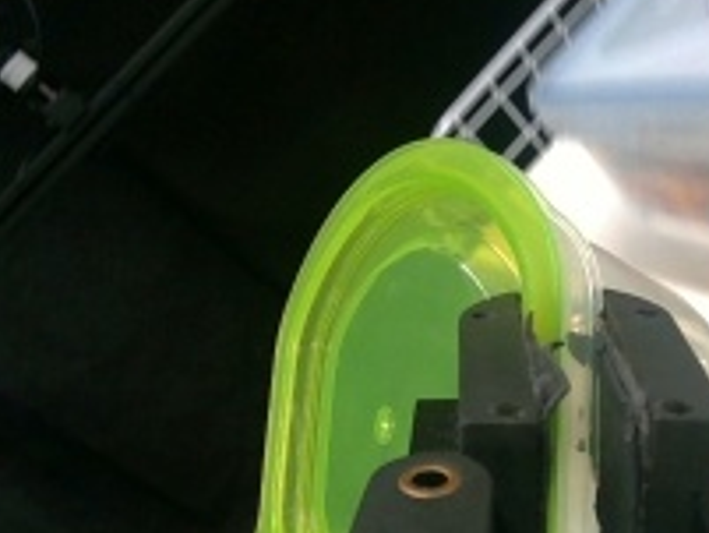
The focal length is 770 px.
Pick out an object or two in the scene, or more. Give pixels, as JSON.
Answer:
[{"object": "green lid", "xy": [389, 351]}]

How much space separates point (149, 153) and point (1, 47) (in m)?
0.223

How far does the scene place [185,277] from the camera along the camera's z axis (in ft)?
4.154

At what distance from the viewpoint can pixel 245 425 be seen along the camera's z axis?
1.343 metres

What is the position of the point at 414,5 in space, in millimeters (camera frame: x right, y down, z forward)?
(102, -421, 1267)

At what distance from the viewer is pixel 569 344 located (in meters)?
0.103

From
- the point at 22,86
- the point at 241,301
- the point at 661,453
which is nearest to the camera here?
the point at 661,453

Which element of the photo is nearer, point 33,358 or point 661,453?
point 661,453

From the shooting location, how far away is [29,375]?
1.217 meters

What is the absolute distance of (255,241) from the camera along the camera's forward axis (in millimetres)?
1293

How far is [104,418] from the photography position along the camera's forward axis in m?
1.266

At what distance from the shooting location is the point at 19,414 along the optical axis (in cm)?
122.3

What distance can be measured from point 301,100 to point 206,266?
11.87 inches

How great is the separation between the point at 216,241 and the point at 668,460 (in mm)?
1227

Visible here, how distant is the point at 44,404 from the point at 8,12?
550mm

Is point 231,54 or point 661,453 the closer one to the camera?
point 661,453

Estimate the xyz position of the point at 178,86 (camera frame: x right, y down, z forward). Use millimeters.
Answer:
(-249, -261, 1202)

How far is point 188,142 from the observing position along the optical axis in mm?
1226
